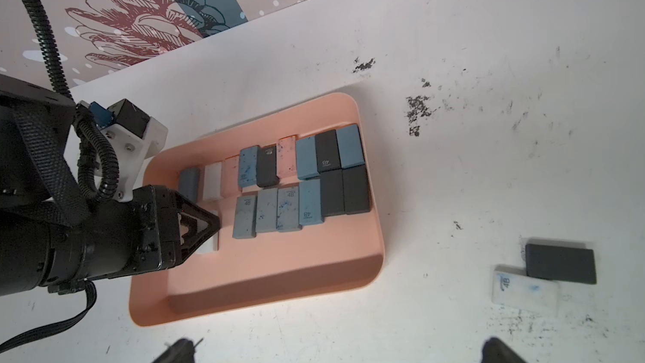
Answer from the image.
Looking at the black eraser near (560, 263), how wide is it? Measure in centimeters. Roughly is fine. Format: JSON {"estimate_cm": 3}
